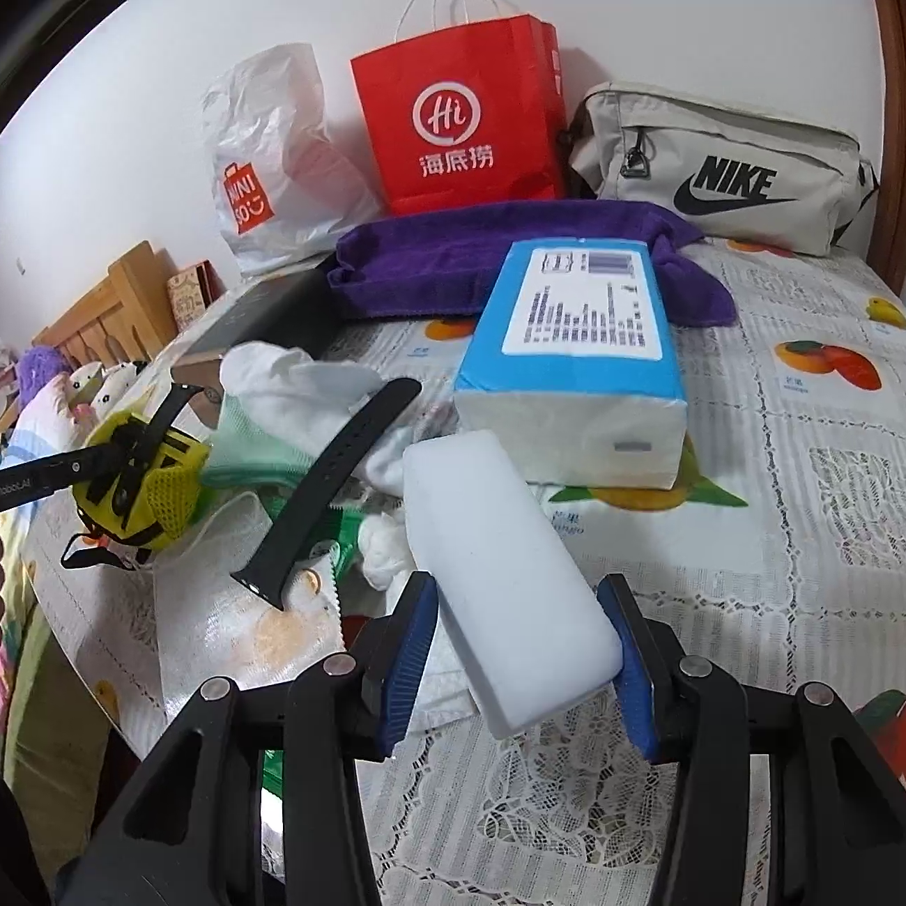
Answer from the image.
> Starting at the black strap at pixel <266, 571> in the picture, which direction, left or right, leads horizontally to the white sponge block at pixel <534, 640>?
Right
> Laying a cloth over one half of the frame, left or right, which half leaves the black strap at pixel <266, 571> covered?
Left
